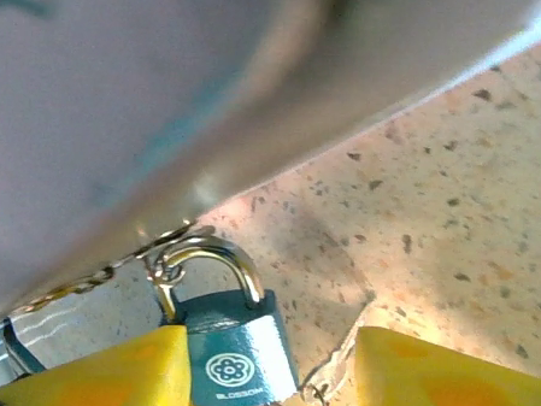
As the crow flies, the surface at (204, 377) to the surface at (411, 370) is 0.05m.
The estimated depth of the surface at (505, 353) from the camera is 0.09m.
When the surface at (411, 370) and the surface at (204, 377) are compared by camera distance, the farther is the surface at (204, 377).
